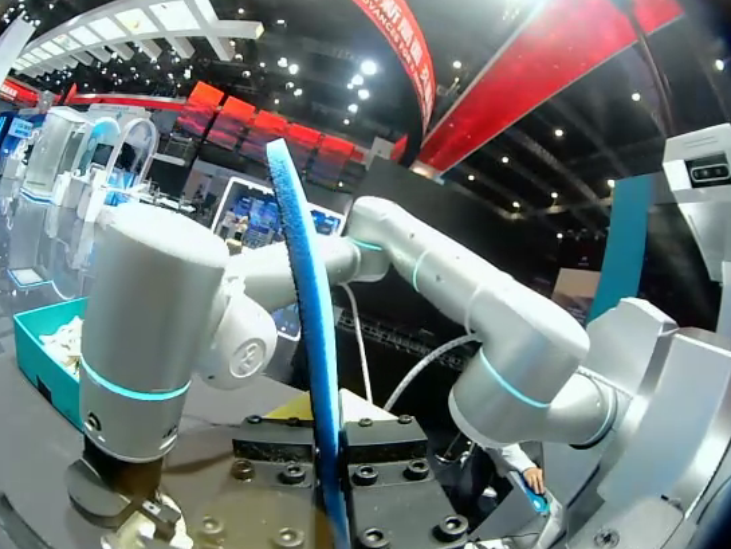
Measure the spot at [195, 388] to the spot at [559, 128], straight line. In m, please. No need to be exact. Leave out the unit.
5.75

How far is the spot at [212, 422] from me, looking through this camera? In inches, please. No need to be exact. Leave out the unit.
22

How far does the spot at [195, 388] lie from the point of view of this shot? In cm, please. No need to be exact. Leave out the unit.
66

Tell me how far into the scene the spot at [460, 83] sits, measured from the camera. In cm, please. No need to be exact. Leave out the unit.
389

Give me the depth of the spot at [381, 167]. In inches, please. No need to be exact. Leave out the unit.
88

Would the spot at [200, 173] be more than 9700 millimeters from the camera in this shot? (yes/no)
no

